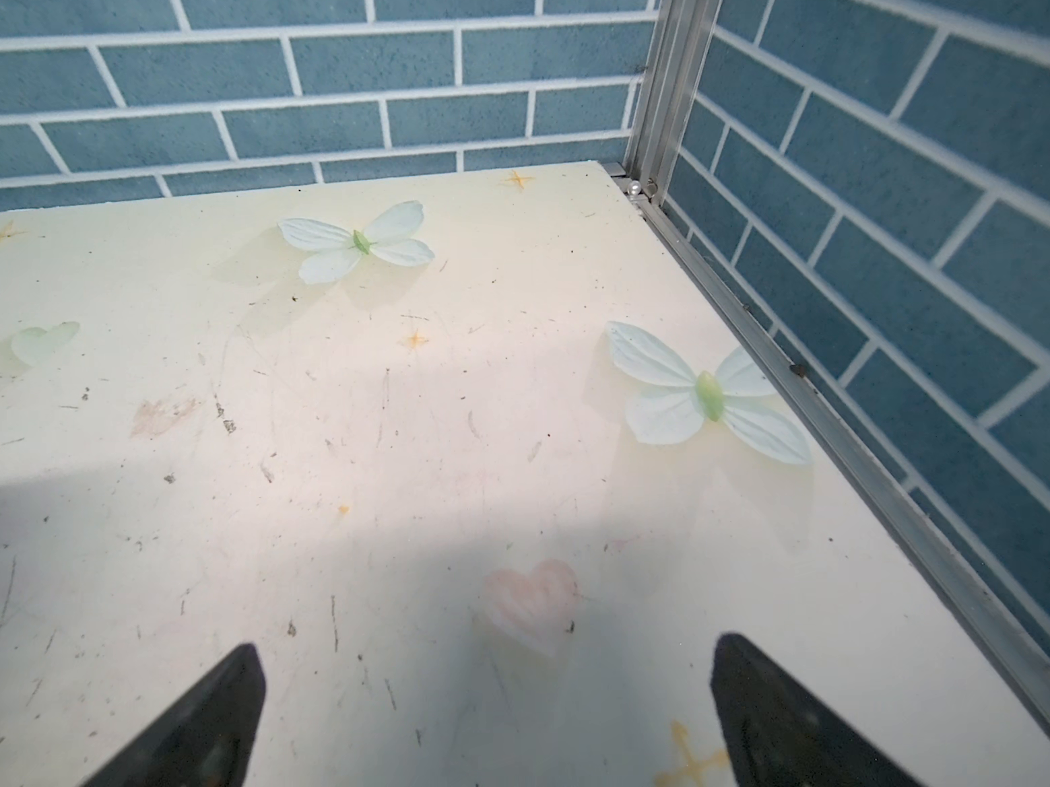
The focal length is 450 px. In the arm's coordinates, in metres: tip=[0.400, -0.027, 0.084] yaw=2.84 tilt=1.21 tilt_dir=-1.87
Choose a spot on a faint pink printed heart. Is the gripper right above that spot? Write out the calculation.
Faint pink printed heart: pixel (533, 602)
Where the gripper would land: (476, 722)
Gap right in the image ≈ 0.021 m
Gap up in the image ≈ 0.036 m
Image right, in the arm's axes = (cos(yaw), sin(yaw)) = (cos(2.84), sin(2.84)) = (-0.955, 0.297)
Image up, in the arm's axes = (-sin(yaw), cos(yaw)) = (-0.297, -0.955)
Move = gap right × image right + gap up × image up = 0.021 × (-0.955, 0.297) + 0.036 × (-0.297, -0.955) = (-0.031, -0.028) m
New position = tip + move = (0.400, -0.027) + (-0.031, -0.028) = (0.369, -0.055) m
Distance to move = √((-0.031)² + (-0.028)²) = 0.042 m
Lined up (within 0.02 m)? 0.042 ≥ 0.02, so no
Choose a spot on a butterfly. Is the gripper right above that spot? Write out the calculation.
Butterfly: pixel (706, 400)
Where the gripper would land: (476, 722)
Gap right in the image ≈ 0.119 m
Gap up in the image ≈ 0.133 m
Image right, in the arm's axes = (cos(yaw), sin(yaw)) = (cos(2.84), sin(2.84)) = (-0.955, 0.297)
Image up, in the arm's axes = (-sin(yaw), cos(yaw)) = (-0.297, -0.955)
Move = gap right × image right + gap up × image up = 0.119 × (-0.955, 0.297) + 0.133 × (-0.297, -0.955) = (-0.153, -0.092) m
New position = tip + move = (0.400, -0.027) + (-0.153, -0.092) = (0.247, -0.119) m
Distance to move = √((-0.153)² + (-0.092)²) = 0.179 m
Lined up (within 0.02 m)? 0.179 ≥ 0.02, so no
